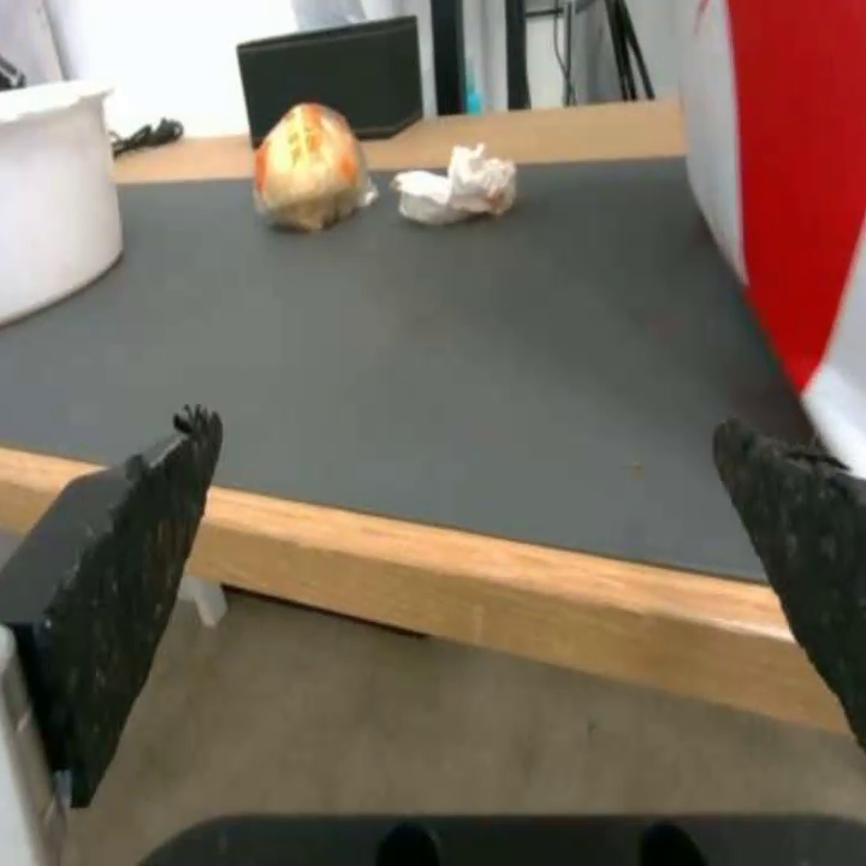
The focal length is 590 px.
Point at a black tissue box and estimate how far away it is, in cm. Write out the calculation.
Pixel: (330, 73)
Opposite edges: (244, 99), (420, 73)
Span in the image = √((420 − 244)² + (99 − 73)²) = 178 px
Actual span ≈ 22.2 cm
Depth = focal length × actual span / span in the image = 590 × 22.2 / 178 = 73.6 cm
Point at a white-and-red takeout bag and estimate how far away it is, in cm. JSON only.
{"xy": [859, 203], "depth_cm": 14.5}
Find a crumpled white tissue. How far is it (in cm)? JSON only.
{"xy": [455, 184], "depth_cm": 38.3}
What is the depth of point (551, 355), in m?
0.256
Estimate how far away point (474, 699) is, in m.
1.078
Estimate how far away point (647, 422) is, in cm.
21.3
